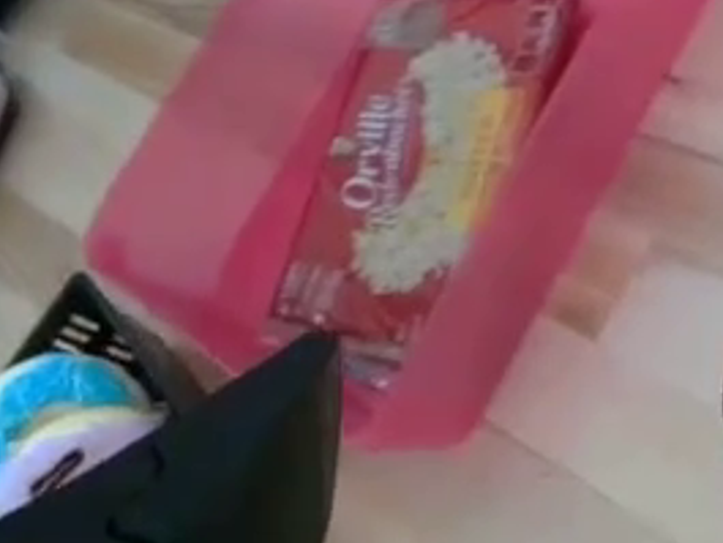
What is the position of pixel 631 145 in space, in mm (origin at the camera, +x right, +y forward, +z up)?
(104, 328, 48)

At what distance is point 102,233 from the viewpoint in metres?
0.40

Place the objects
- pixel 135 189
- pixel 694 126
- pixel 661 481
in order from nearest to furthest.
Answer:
pixel 661 481 → pixel 694 126 → pixel 135 189

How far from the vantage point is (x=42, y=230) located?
0.54 m

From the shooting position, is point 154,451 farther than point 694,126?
No

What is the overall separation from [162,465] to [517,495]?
0.25 meters

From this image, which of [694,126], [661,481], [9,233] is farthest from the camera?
[9,233]

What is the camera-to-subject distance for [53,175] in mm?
555

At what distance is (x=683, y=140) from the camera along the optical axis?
0.32 m

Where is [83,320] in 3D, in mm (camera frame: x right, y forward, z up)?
(-124, 416, -22)

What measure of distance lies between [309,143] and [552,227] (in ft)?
0.53

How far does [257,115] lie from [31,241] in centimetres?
19.5

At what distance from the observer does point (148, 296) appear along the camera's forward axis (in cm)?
37.5

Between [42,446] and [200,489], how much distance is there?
1.013ft

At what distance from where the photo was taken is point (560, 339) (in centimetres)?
31.9

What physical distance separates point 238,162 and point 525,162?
7.42 inches

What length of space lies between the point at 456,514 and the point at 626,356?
83 millimetres

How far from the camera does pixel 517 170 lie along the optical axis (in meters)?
0.27

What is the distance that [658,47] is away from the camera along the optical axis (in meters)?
0.31

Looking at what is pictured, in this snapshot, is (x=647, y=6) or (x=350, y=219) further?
(x=350, y=219)

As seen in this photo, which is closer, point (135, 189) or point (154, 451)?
point (154, 451)

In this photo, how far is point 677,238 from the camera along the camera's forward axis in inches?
12.00

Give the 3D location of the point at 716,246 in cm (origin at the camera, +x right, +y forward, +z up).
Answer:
(12.3, 29.6, 0.8)
